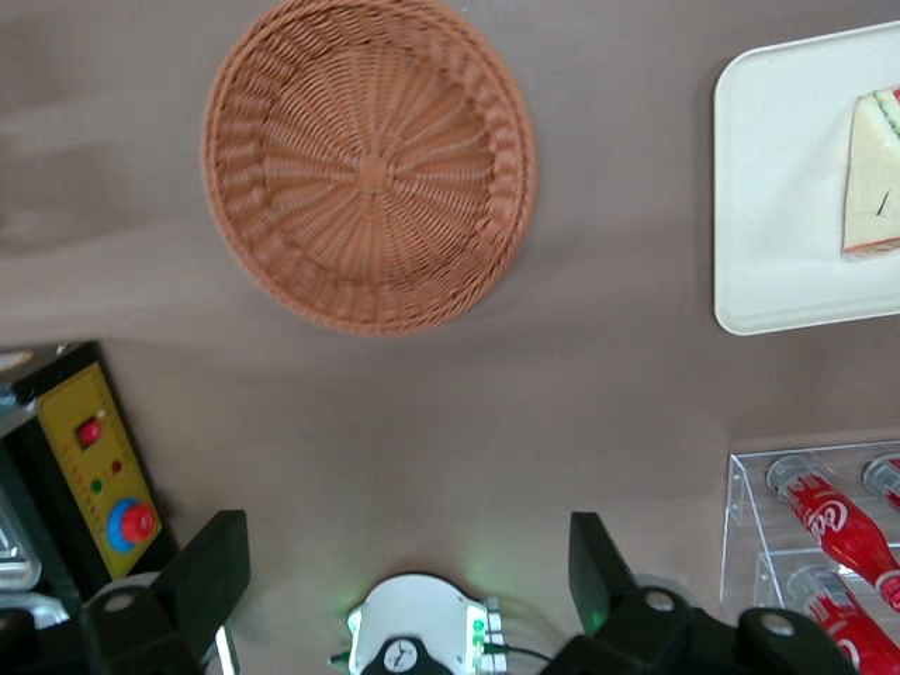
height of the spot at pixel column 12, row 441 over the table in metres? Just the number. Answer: 0.137
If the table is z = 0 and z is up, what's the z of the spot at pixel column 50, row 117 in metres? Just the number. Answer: 0.000
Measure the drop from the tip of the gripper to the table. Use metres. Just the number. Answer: 0.413
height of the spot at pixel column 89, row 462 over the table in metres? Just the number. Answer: 0.082
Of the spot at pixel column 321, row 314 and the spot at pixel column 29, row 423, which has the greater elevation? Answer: spot at pixel column 29, row 423
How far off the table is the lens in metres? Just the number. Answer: 0.544
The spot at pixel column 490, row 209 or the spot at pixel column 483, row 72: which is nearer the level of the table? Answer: spot at pixel column 490, row 209
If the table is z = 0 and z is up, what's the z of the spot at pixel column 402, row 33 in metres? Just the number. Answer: 0.033
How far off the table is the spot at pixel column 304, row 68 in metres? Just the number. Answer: 0.015
